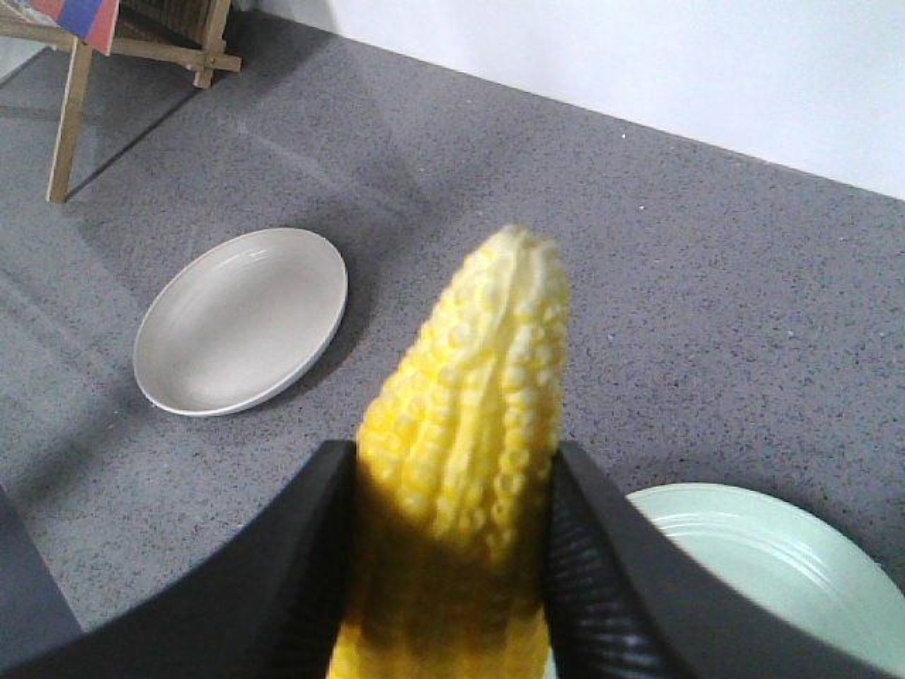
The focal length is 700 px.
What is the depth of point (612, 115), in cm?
63.9
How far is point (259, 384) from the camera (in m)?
0.557
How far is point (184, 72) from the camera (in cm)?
92.6
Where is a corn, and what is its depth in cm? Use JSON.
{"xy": [460, 430], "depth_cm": 10.2}
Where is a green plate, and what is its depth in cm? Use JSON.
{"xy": [793, 565], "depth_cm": 36.0}
